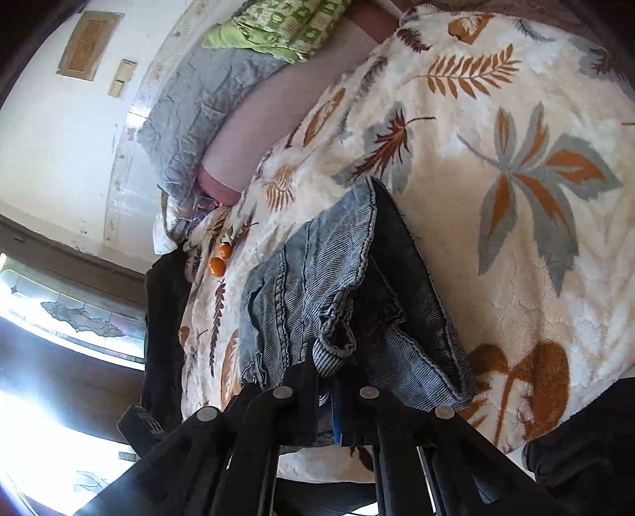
(1) how far away is point (493, 415) from point (148, 373)
Options: 0.526 meters | 1.227 meters | 1.873 meters | 0.803 meters
Solution: 0.803 meters
(2) how far away is point (481, 340) from point (403, 243)
Options: 0.087 meters | 0.051 meters
Solution: 0.087 meters
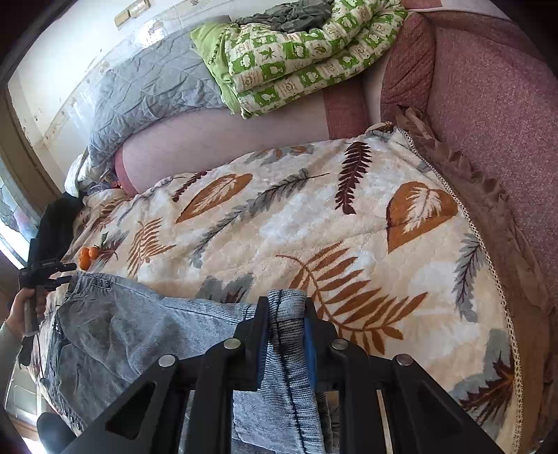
(3) how far away is point (410, 349) from point (352, 142)
Options: 0.783 meters | 0.420 meters
Solution: 0.420 meters
(4) how far away is point (327, 122) from point (291, 269)
Options: 0.237 meters | 0.373 meters
Solution: 0.373 meters
